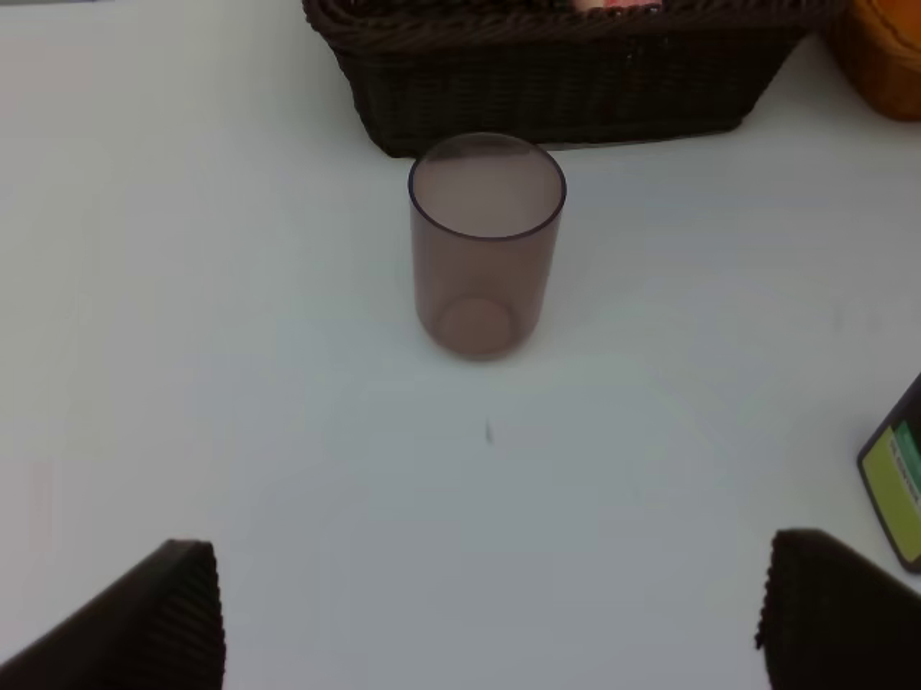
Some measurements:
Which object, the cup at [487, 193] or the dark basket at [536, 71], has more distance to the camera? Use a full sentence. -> In this photo, of the cup at [487, 193] and the dark basket at [536, 71], the more distant one is the dark basket.
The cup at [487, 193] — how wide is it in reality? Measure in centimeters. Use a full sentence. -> The width across the cup at [487, 193] works out to 6.0 cm.
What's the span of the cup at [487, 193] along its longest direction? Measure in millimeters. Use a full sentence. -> The maximum extent of the cup at [487, 193] is roughly 105 mm.
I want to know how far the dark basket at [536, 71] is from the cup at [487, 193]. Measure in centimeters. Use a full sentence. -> A straight line from the dark basket at [536, 71] to the cup at [487, 193] would be 11.2 cm long.
